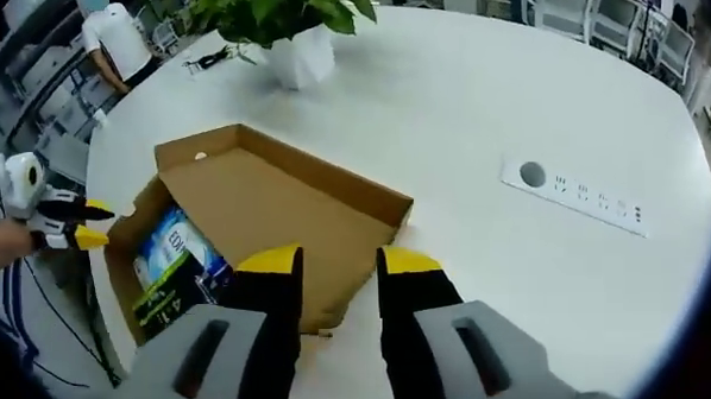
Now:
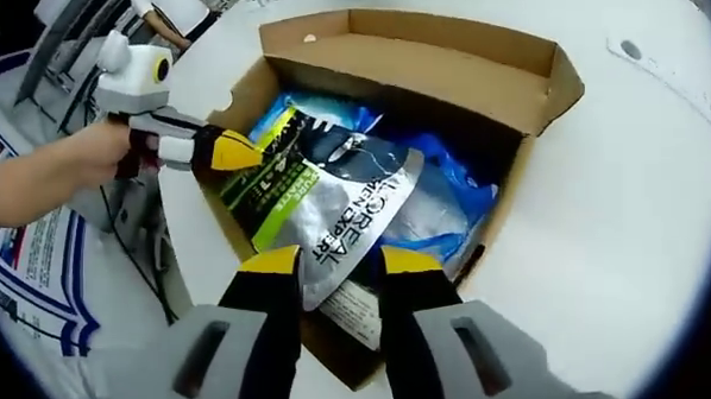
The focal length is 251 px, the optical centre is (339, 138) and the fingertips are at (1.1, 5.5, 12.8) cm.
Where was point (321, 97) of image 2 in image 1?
[194, 227]
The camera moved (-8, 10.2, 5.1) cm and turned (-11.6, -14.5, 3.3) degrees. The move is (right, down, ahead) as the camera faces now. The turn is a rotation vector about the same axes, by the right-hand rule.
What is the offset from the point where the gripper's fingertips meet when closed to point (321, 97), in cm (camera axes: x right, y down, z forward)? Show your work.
Same point in image 1: (194, 227)
Lens distortion: too large to triangulate
Depth ≈ 26.1 cm
Right of the camera = (x − centre x) × depth / focal length = (321 − 339) × 26.1 / 251 = -1.9 cm
Down from the camera = (y − centre y) × depth / focal length = (97 − 138) × 26.1 / 251 = -4.3 cm
Offset = (right, down, depth) − fingertips = (-1.9, -4.3, 26.1) − (1.1, 5.5, 12.8) = (-3.0, -9.8, 13.3) cm
Between the fingers? no
